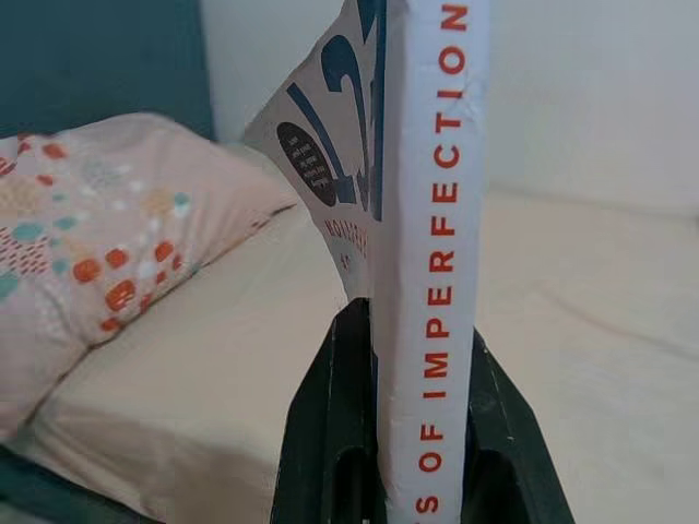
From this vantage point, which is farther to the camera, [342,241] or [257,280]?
[257,280]

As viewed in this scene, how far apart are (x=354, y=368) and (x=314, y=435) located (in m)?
0.014

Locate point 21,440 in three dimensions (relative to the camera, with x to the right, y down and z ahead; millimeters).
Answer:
(-426, 237, 570)

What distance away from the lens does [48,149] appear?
63.9 centimetres

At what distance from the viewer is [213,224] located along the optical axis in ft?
2.485

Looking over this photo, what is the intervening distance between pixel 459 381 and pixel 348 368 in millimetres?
19

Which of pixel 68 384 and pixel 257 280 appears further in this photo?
pixel 257 280

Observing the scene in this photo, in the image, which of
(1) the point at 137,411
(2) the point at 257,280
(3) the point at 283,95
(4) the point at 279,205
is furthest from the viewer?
(4) the point at 279,205

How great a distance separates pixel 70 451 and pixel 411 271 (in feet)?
2.150

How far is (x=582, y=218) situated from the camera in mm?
966

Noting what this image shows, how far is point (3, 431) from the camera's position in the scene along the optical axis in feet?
1.701

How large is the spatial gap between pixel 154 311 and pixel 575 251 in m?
0.750

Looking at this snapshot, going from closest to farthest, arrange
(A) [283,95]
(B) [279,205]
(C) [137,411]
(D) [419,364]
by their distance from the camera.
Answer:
(D) [419,364] < (A) [283,95] < (C) [137,411] < (B) [279,205]

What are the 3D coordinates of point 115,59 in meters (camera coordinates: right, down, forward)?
(-0.465, -0.388, 0.868)

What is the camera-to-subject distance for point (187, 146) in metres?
0.814

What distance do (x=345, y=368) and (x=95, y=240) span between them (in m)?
0.623

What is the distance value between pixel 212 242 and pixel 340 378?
0.725 m

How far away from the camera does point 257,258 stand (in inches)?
30.65

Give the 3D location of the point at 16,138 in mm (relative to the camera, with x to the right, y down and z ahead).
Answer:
(-485, -172, 640)

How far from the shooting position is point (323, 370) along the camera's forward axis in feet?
0.245

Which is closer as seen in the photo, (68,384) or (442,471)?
(442,471)

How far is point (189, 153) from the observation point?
80.3cm

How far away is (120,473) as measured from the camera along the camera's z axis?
0.534 m
